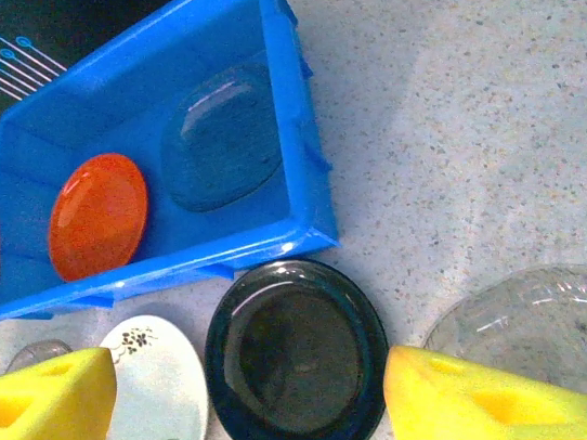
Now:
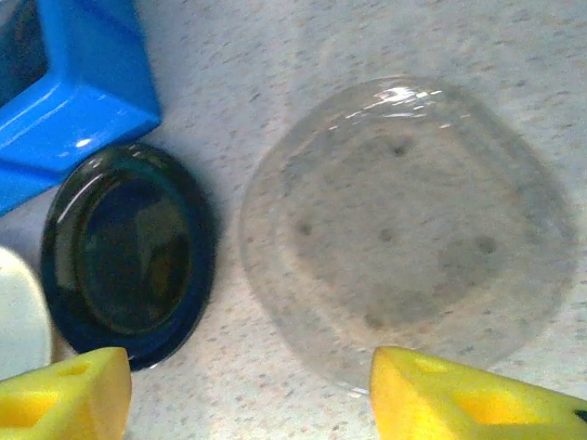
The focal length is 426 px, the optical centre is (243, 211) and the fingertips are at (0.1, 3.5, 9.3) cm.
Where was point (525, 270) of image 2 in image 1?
out of view
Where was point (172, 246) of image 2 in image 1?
[343, 364]
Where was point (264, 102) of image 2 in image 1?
[445, 250]
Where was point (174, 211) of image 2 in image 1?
[350, 332]
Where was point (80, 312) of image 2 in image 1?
[237, 398]
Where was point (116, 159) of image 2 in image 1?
[298, 273]
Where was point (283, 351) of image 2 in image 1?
out of view
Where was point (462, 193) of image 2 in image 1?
out of view
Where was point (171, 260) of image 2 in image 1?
[341, 377]
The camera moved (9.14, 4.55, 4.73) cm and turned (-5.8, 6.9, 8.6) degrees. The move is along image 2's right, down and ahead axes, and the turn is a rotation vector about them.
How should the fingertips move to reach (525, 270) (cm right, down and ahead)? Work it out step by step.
Same point in image 1: out of view, so can't triangulate
Depth ~ 19.2 cm
Right of the camera ~ 12.9 cm
Down from the camera ~ 2.7 cm
Offset = (right, down, depth) - fingertips = (12.9, 2.7, 19.2) - (0.1, 3.5, 9.3) = (12.8, -0.8, 9.9) cm
Would the fingertips close on that exact spot? no
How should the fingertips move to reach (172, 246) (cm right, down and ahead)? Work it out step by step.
Same point in image 1: (343, 364)
Lens distortion: small
Without the rotation = (343, 364) rotated by (5.8, -6.9, -8.6) degrees = (306, 302)
Parallax in x = 306 - 172 = 134 px
Pixels from centre = 306 - 243 = 63 px
Depth = (focal length * move right - pixels from centre * move ahead) / parallax = (426 * 9.14 - 63 * 4.73) / 134 = (3893.64 - 297.99) / 134 = 3595.65 / 134 = 26.8 cm
Right of the camera = (x - centre x) * depth / focal length = (172 - 243) * 26.8 / 426 = -4.5 cm
Down from the camera = (y - centre y) * depth / focal length = (246 - 211) * 26.8 / 426 = 2.2 cm
Offset = (right, down, depth) - fingertips = (-4.5, 2.2, 26.8) - (0.1, 3.5, 9.3) = (-4.6, -1.3, 17.5) cm
Would the fingertips close on that exact spot? no
